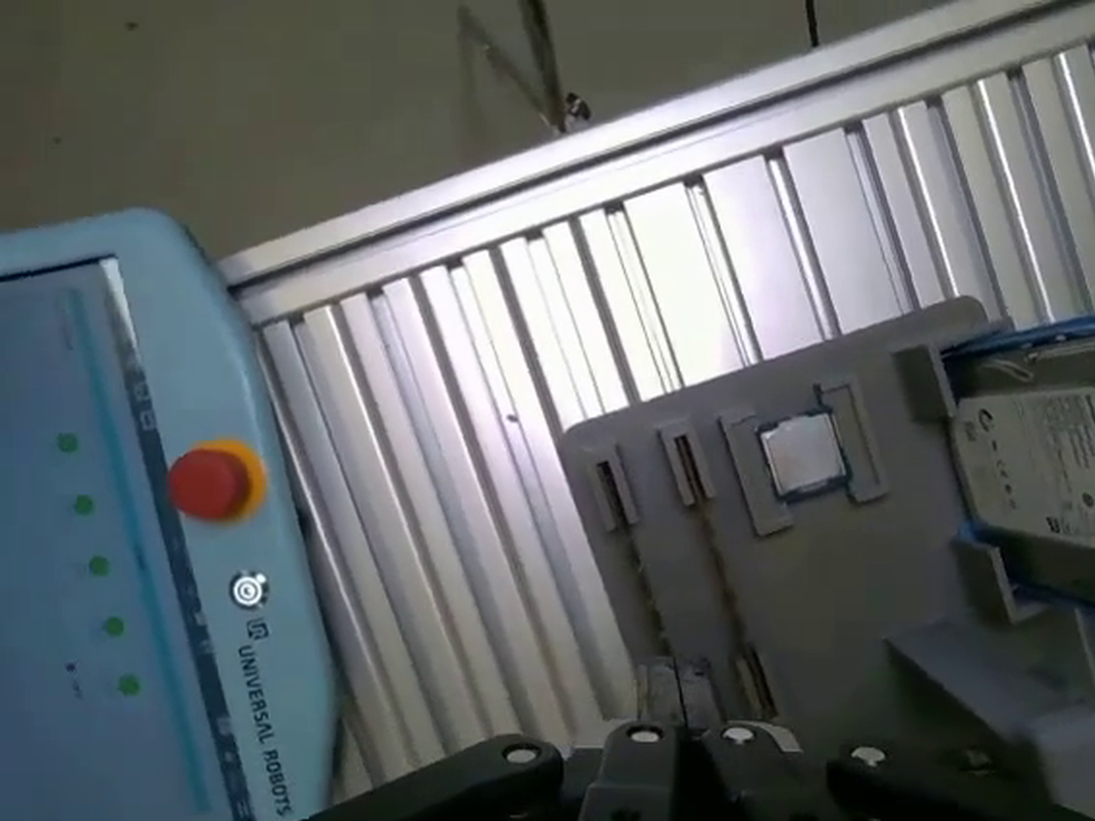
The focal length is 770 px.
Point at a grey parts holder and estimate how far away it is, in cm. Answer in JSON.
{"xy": [744, 578], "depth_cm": 35.9}
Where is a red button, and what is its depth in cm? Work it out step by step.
Location: (207, 481)
Edge pixels: (210, 449), (210, 518)
Size in the image = 518 - 449 = 69 px
Physical size ≈ 2.9 cm
Depth = focal length × physical size / size in the image = 770 × 2.9 / 69 = 32.4 cm
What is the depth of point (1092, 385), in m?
0.241
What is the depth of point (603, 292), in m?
0.359
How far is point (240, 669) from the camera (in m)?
0.335
